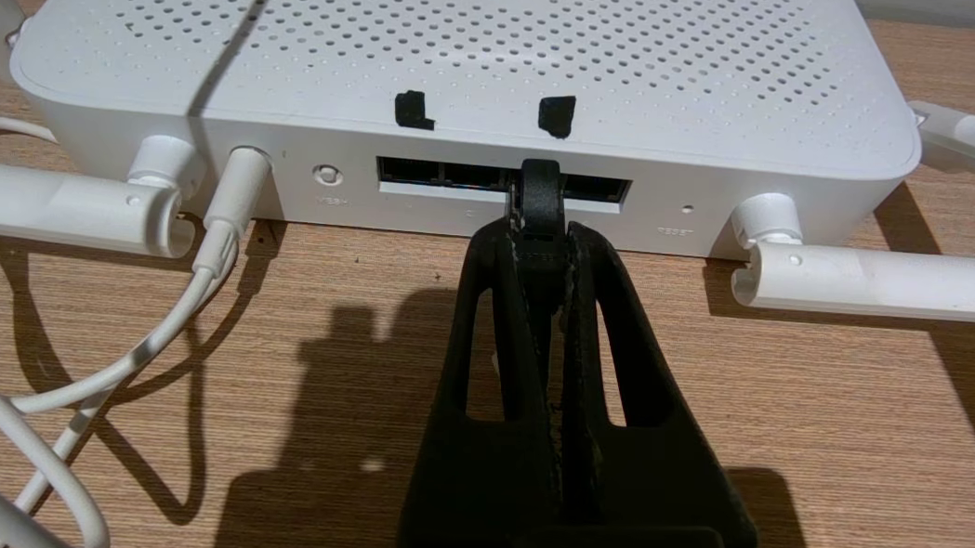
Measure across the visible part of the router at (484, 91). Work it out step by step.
True span ≈ 21.4 cm
Edge pixels: (25, 91), (899, 91)
Span in the image = 899 - 25 = 874 px
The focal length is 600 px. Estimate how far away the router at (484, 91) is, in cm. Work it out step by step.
Depth = focal length · true span / span in the image = 600 · 21.4 / 874 = 14.7 cm
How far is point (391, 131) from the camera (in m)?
0.137
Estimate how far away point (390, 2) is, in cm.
15.6
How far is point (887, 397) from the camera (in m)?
0.156
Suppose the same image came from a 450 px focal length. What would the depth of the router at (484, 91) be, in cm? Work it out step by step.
Depth = focal length · true span / span in the image = 450 · 21.4 / 874 = 11.0 cm
